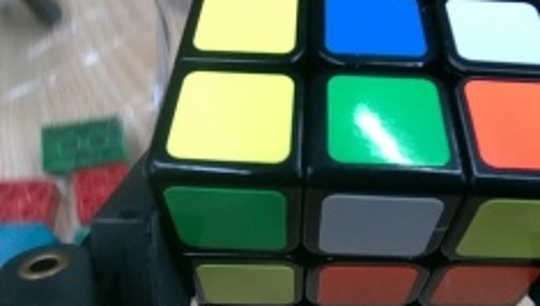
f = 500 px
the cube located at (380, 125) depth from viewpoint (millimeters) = 68
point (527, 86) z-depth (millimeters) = 70
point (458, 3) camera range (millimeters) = 80
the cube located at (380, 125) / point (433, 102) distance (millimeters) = 9
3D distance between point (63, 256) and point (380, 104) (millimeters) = 47
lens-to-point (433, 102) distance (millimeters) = 70
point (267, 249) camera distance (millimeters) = 78
